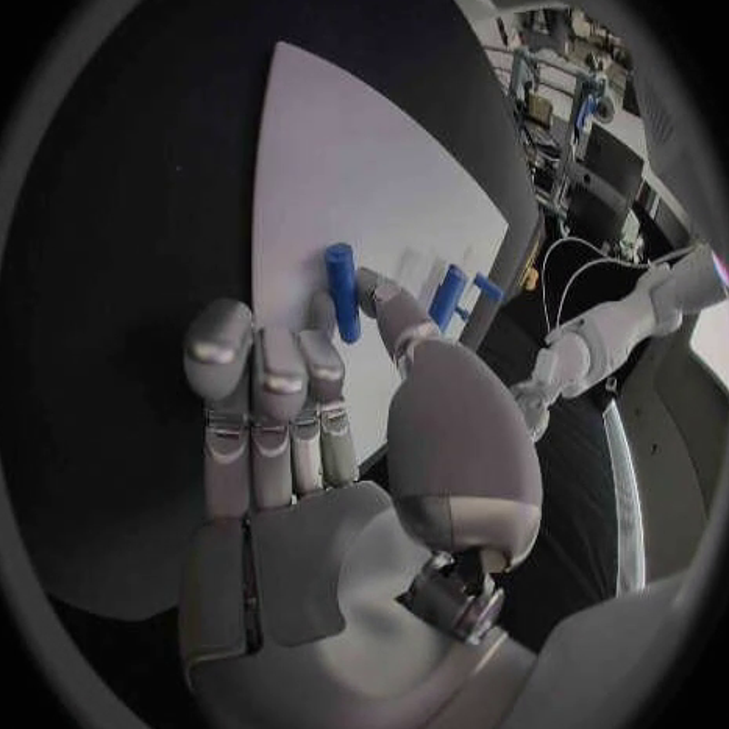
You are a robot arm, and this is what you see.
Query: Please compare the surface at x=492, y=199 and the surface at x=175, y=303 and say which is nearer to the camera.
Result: the surface at x=175, y=303
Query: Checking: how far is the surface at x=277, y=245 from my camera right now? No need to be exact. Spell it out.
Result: eighty-seven millimetres
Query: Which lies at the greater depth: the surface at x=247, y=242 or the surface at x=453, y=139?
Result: the surface at x=453, y=139
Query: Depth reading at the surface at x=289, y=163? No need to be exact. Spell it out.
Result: sixty-nine millimetres
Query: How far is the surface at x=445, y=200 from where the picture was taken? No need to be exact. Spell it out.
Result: one hundred forty-eight millimetres
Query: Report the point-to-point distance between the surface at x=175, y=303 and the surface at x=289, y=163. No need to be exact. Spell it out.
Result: seventy millimetres
